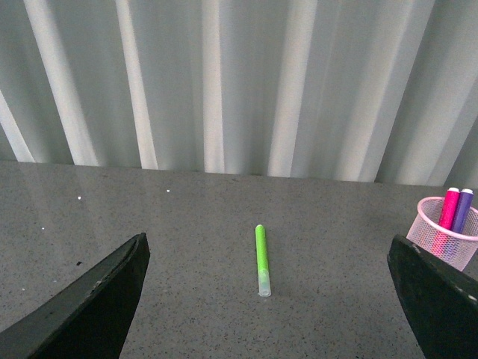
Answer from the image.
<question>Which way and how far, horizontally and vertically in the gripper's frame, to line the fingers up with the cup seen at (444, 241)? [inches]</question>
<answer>Right 10.3 inches and down 7.5 inches.</answer>
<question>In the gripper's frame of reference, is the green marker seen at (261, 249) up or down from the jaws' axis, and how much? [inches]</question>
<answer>Down 9.8 inches.</answer>
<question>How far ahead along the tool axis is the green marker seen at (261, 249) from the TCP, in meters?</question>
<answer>0.271 meters.</answer>
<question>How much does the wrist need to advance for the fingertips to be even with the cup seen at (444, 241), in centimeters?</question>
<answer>22.1 centimeters.</answer>
